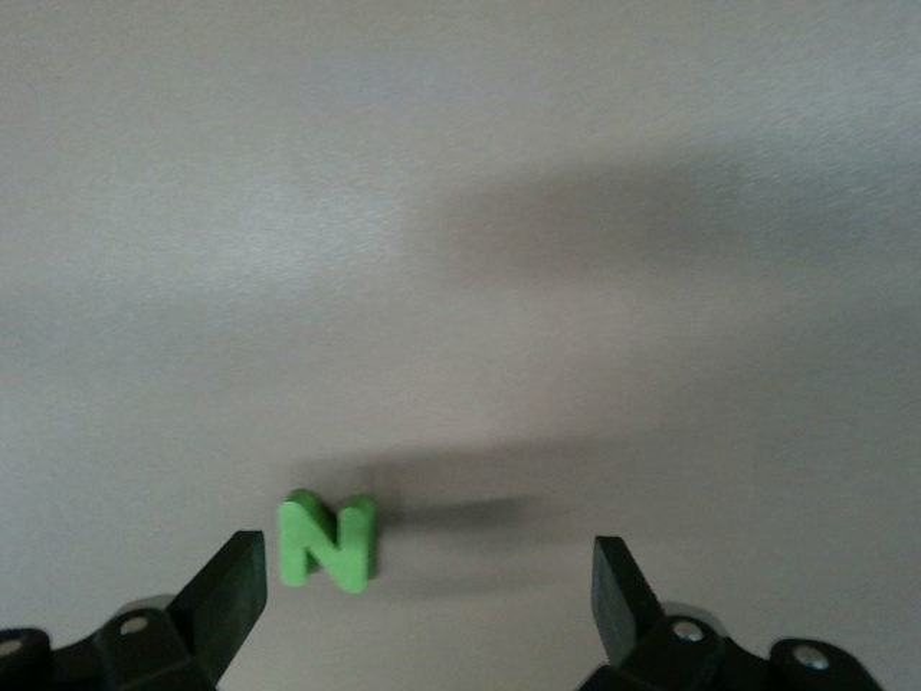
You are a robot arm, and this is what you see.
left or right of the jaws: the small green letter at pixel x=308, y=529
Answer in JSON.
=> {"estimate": "left"}
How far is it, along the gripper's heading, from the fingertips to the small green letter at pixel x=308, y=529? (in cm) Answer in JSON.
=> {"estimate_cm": 1.8}
